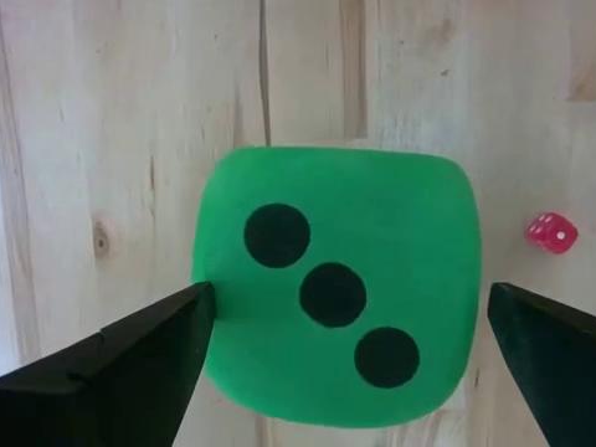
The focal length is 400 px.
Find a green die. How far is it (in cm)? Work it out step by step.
Position in the image: (337, 250)
Endpoints: (193, 280), (477, 295)
Apparent span = √((477 - 193)² + (295 - 280)²) = 284 px
Real span ≈ 7.8 cm
Depth = focal length · real span / apparent span = 400 · 7.8 / 284 = 11.0 cm
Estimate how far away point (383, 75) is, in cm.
17.6
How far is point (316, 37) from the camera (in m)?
0.175
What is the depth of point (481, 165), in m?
0.178
